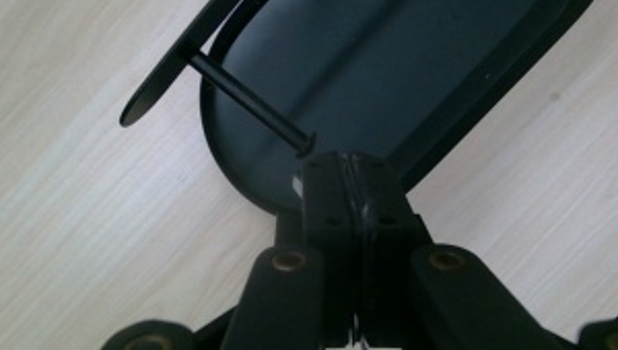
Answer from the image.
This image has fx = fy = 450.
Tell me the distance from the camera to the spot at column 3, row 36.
27.6 centimeters
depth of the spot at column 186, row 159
29.6 centimeters
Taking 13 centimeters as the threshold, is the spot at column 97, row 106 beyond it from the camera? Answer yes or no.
yes
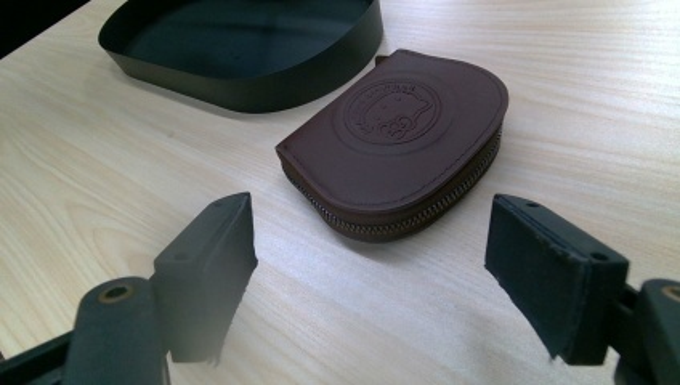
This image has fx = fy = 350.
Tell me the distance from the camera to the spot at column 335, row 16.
28.9 centimeters
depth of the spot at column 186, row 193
21.5 centimeters
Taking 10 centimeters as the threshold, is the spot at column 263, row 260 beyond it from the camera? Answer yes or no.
yes
